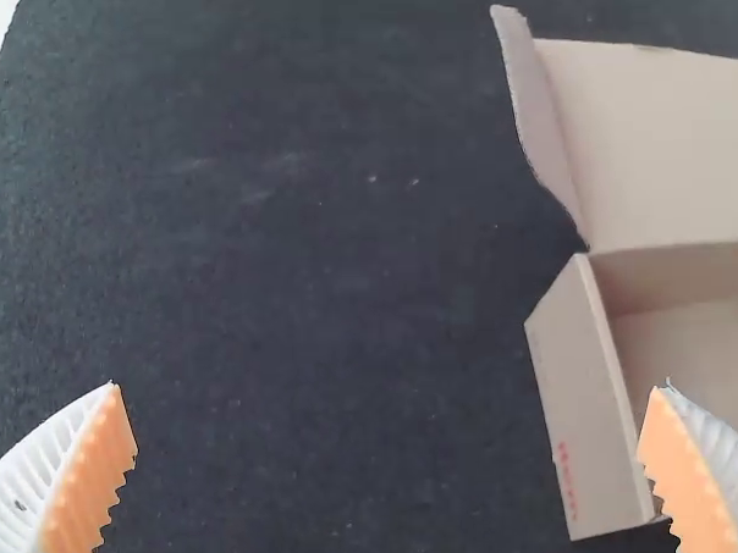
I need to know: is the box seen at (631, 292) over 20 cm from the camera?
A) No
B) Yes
B) Yes
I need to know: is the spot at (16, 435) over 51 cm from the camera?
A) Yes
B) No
B) No
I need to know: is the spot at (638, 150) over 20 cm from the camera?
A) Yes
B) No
A) Yes
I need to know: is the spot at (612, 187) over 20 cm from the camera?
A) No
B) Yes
B) Yes
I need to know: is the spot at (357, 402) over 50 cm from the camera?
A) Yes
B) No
B) No
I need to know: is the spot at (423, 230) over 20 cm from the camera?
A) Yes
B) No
A) Yes
